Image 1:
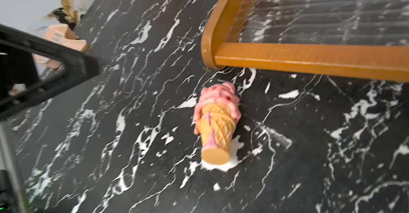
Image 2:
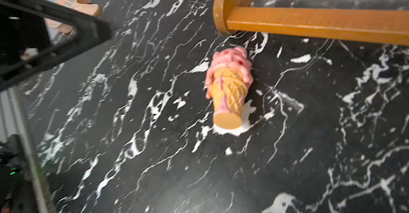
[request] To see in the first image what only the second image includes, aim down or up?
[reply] down
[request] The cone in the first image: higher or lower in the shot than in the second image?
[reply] lower
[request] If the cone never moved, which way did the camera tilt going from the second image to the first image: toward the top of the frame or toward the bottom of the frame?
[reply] toward the top of the frame
